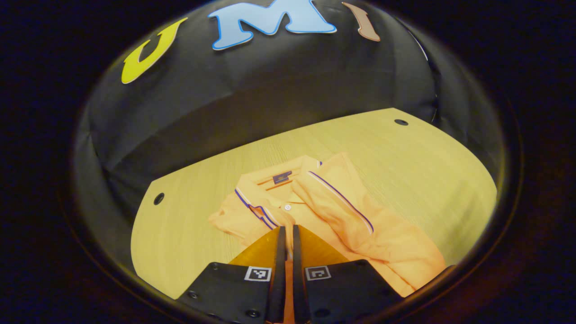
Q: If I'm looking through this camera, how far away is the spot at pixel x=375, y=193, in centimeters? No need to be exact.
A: Looks like 23 cm.
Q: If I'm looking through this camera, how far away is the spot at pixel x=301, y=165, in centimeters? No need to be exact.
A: Looks like 32 cm.
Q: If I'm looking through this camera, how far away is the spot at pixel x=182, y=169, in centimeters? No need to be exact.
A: Looks like 44 cm.
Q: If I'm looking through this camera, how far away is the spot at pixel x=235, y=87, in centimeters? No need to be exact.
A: Looks like 36 cm.
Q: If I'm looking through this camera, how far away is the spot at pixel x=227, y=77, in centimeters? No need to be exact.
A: Looks like 33 cm.
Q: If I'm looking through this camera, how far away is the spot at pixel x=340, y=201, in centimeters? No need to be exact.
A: Looks like 19 cm.
